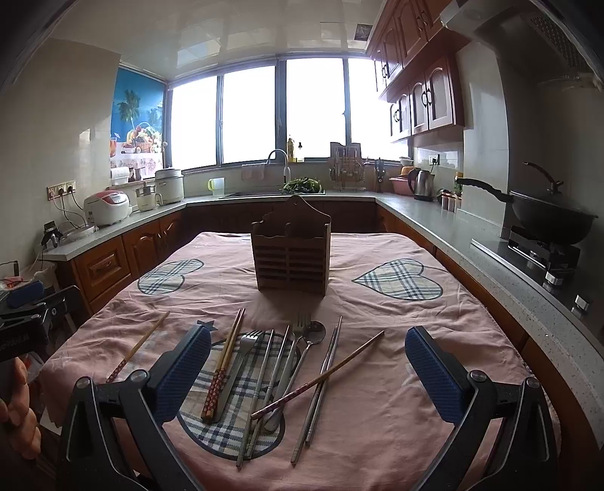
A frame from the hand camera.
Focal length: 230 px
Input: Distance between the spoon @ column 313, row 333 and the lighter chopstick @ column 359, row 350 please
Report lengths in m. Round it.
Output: Approximately 0.07m.
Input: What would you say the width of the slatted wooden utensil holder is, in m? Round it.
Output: Somewhere near 0.15m.
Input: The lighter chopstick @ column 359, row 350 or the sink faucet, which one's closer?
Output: The lighter chopstick, I think.
